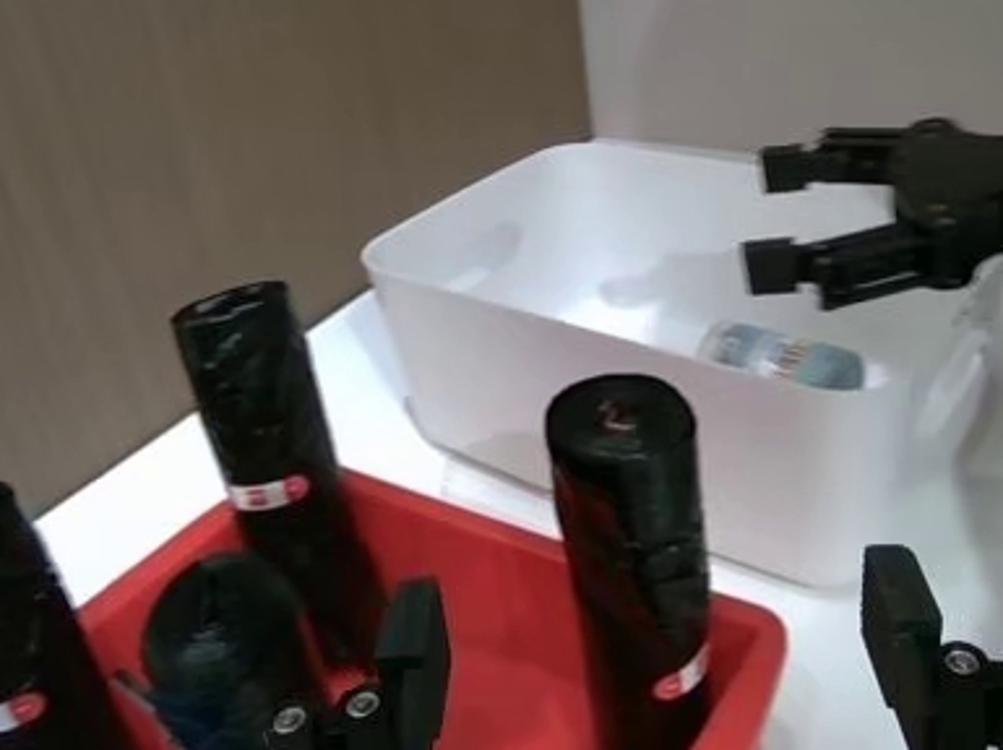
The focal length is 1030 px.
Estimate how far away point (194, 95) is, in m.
0.60
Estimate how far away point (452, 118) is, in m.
0.82
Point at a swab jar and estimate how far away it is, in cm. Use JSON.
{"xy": [785, 352], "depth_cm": 61.8}
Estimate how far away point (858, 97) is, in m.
0.86
